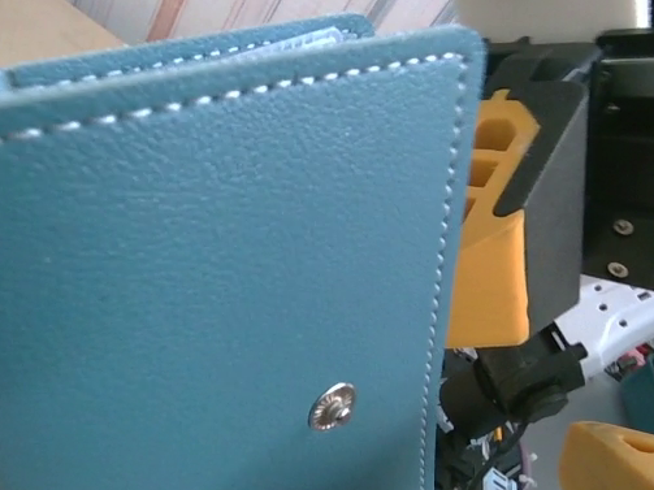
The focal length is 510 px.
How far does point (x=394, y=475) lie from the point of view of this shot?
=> Roughly 9.1 cm
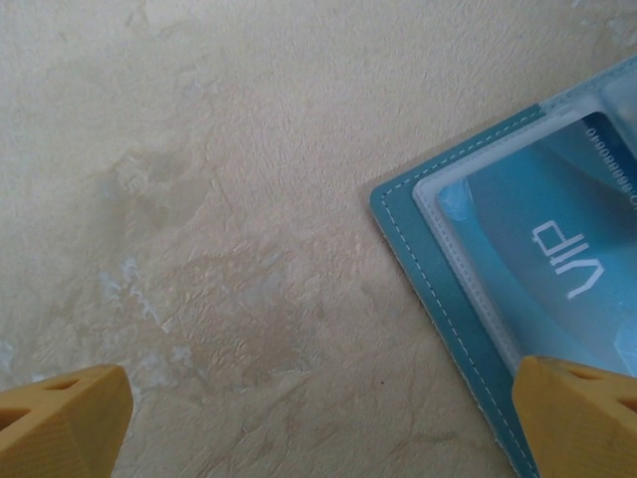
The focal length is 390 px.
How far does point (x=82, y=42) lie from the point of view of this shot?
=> Roughly 13.7 cm
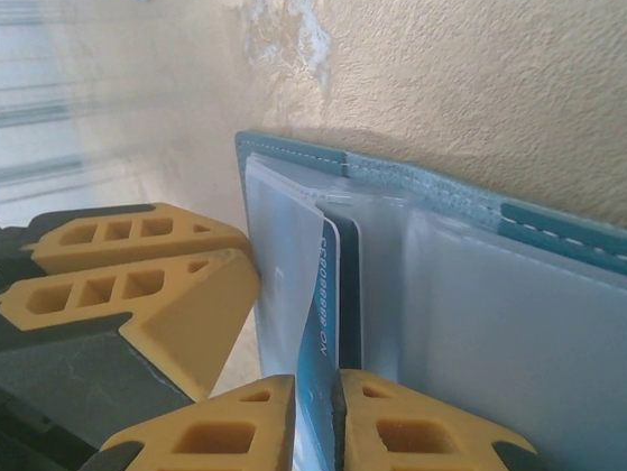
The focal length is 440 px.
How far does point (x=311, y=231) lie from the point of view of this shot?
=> Roughly 9.5 cm
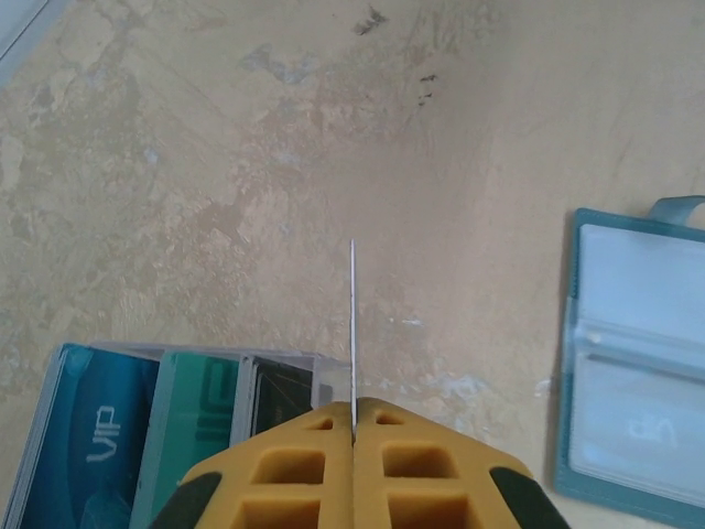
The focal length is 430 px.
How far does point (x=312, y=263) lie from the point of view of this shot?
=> Roughly 26.3 cm
